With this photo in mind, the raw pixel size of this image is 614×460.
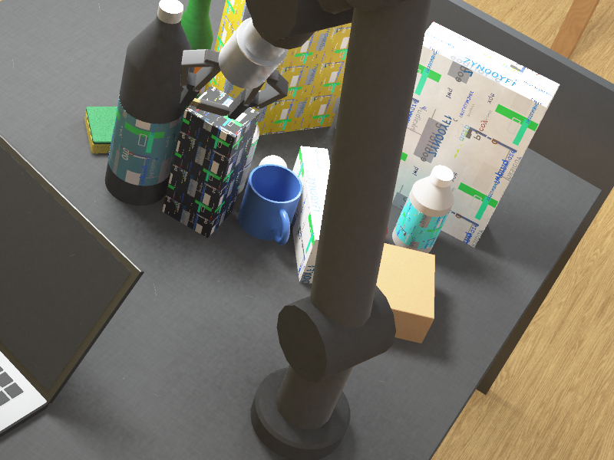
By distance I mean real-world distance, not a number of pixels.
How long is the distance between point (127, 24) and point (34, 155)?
1.129 ft

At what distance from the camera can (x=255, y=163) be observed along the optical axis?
1736 mm

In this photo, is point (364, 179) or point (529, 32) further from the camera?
point (529, 32)

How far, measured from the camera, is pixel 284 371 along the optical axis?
144.5 centimetres

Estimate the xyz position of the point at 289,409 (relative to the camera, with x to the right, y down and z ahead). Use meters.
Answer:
(-0.020, 0.211, 1.378)

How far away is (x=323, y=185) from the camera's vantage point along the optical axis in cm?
160.9

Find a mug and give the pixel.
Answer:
(265, 211)

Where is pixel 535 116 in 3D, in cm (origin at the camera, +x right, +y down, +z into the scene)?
(30.1, -14.9, 154.7)

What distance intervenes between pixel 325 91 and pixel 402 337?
1.364 ft

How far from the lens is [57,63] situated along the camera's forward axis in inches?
70.07

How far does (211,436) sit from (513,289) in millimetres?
530

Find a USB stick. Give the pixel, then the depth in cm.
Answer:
(210, 106), 138.9 cm

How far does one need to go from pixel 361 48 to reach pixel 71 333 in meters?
0.51

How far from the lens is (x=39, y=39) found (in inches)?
71.12

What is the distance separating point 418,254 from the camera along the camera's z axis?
1.61m

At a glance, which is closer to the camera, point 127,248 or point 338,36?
point 127,248

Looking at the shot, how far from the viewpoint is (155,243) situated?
1582mm

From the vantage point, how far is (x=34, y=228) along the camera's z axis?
1377 mm

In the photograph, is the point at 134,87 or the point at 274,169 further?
the point at 274,169
